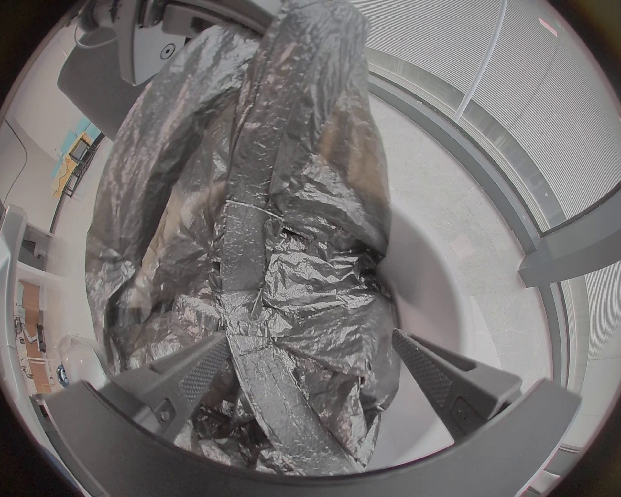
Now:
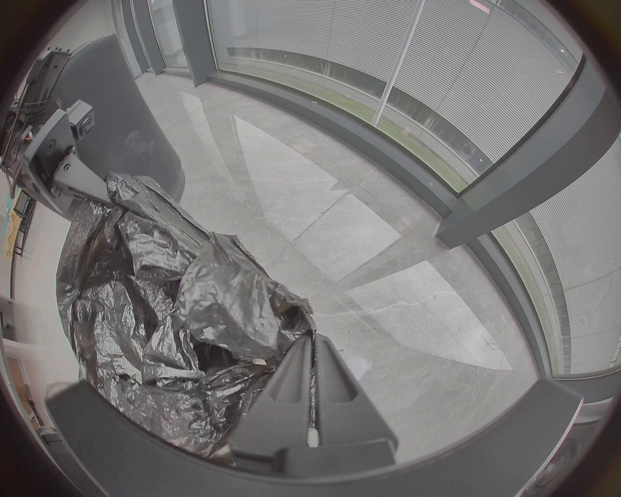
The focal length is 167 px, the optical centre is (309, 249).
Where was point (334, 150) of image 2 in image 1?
[438, 158]
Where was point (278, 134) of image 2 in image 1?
[382, 127]
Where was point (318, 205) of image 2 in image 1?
[424, 212]
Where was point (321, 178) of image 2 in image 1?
[427, 184]
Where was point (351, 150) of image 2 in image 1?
[453, 161]
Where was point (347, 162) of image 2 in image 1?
[451, 173]
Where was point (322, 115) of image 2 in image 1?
[428, 118]
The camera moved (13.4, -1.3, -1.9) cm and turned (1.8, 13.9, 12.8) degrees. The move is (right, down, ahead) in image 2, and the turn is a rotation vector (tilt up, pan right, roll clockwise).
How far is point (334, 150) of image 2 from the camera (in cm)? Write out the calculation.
Same point in image 1: (438, 158)
Lens distortion: too large to triangulate
Estimated depth ≈ 48.2 cm
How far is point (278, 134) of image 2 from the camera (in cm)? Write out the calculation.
Same point in image 1: (382, 127)
Lens distortion: too large to triangulate
Estimated depth ≈ 48.8 cm
